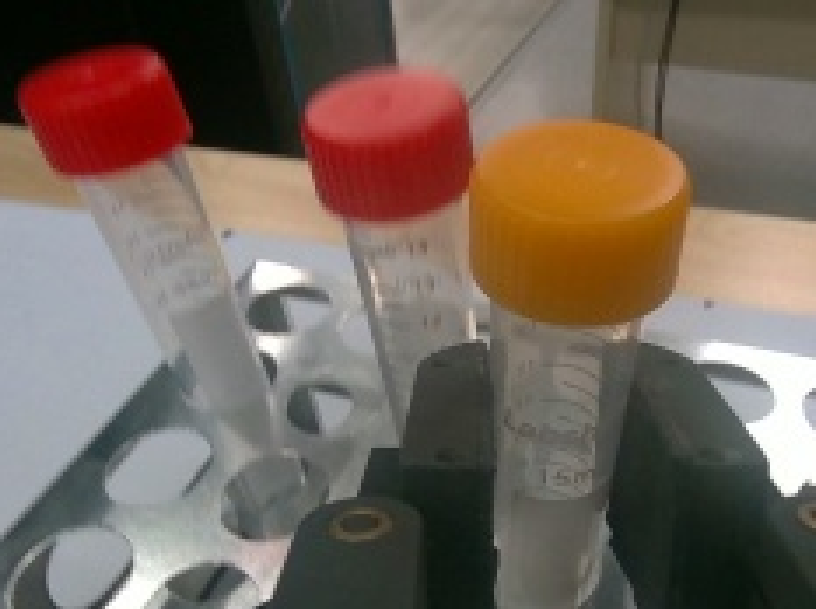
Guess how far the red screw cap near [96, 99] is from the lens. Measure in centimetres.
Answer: about 10.3 cm
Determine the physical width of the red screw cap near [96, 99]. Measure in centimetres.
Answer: about 2.0 cm
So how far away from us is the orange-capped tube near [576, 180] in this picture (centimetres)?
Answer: about 6.1 cm
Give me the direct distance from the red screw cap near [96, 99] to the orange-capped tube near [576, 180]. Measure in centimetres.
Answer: about 7.7 cm
